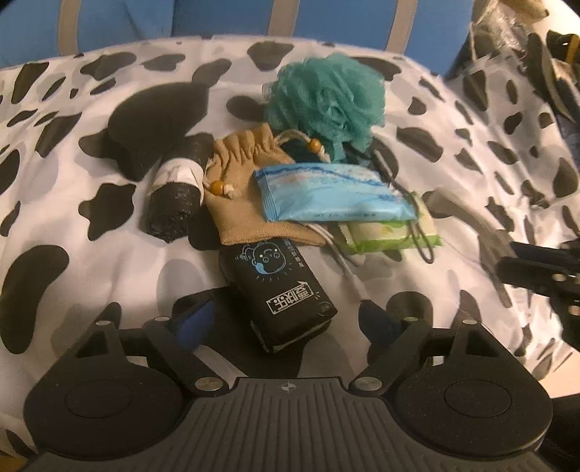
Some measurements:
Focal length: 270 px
depth difference (point column 385, row 263 farther than point column 253, row 279)	2 in
depth difference (point column 71, row 296 farther than point column 79, row 353)	3 in
depth difference (point column 351, row 157 farther than point column 259, row 309)	3 in
point column 279, row 361 camera depth	6 in
